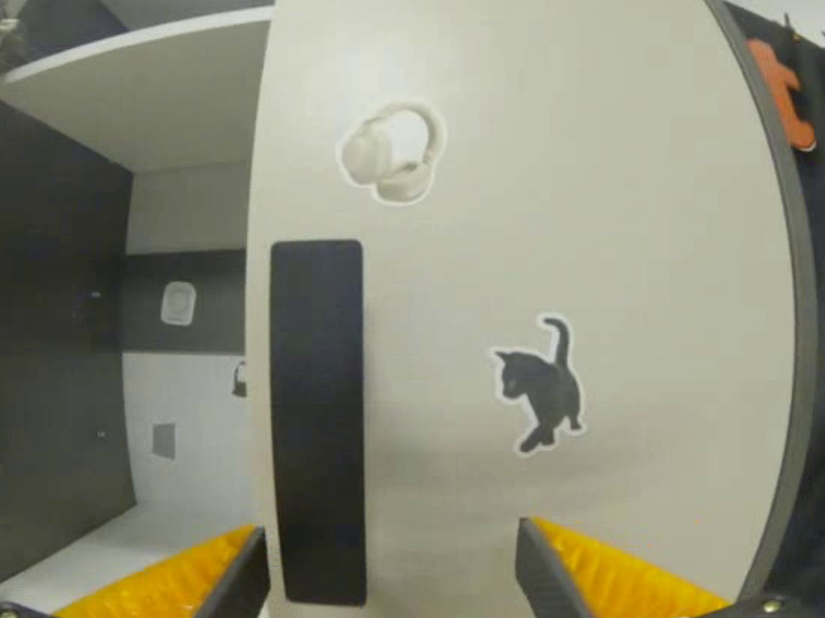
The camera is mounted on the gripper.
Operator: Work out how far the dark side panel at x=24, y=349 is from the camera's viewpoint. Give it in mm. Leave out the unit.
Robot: 306
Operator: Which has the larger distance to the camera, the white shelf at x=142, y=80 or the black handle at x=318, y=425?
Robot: white shelf
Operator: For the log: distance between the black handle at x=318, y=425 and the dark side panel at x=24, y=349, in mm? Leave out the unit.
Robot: 318
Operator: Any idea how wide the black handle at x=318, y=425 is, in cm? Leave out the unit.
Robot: 2.9
